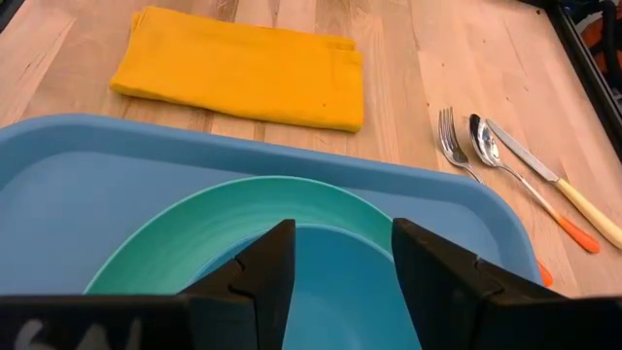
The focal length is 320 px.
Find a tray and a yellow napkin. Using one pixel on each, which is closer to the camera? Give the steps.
Tray: at (95, 170), depth ~ 23.9 cm
Yellow napkin: at (268, 74), depth ~ 32.1 cm
Depths: 23.9 < 32.1
Closer to the camera: tray
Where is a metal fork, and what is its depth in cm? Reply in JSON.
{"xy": [452, 151], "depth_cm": 34.9}
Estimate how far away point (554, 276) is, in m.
0.32
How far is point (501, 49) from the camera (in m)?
0.48
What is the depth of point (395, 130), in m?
0.34
